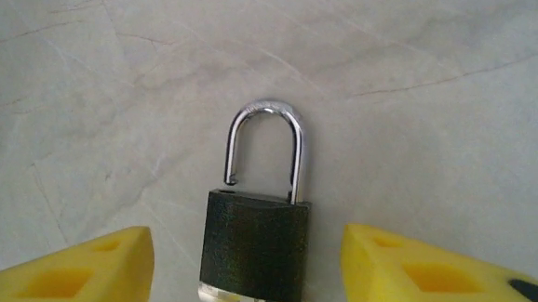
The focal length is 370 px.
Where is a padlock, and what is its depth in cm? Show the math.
Position in the image: (255, 242)
Edges: (208, 193), (309, 205)
Span in pixels = sqrt((309 - 208)^2 + (205 - 193)^2) = 102 px
Real span: about 3.1 cm
Depth = focal length * real span / span in pixels = 370 * 3.1 / 102 = 11.2 cm
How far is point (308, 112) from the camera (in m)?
0.12
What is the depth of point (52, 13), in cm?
16.1
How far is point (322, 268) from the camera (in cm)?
11.0
